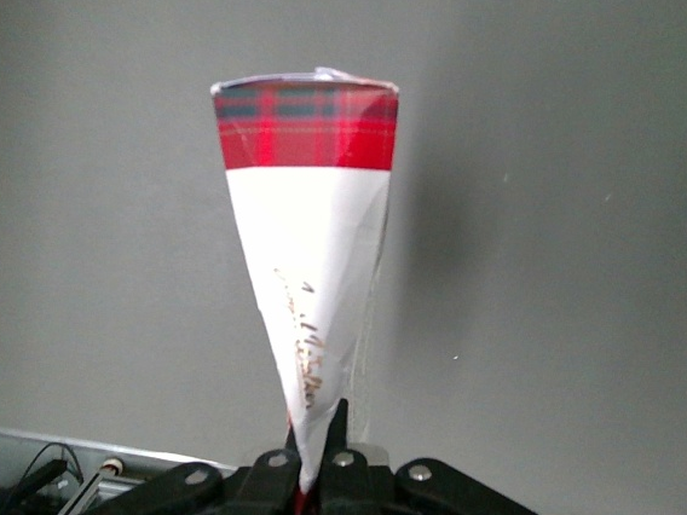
### For the surface at <443, 9> and the red cookie box seen at <311, 276>, whose distance to the camera is larger?
surface at <443, 9>

### How far does the camera sit from the surface at <168, 206> in centimetres? Number only.
48.6

### Give me the range from the camera to the surface at <120, 230>. Use centimetres. Number only.
49.0

### What's the straight distance from the surface at <571, 106> over to the red cookie box seen at <311, 276> in centimetres? Number only.
44.9

### How far from the camera would you say the surface at <679, 58> is in centimetres? Number only.
46.3

### How far is the surface at <241, 400> from where the picture was taken in centimetres? Number only.
53.3

### Is the surface at <300, 132> less than 7 centimeters from the camera?
No.

### Estimate the distance from the camera to the surface at <571, 106>. Use centimetres. Number only.
47.1

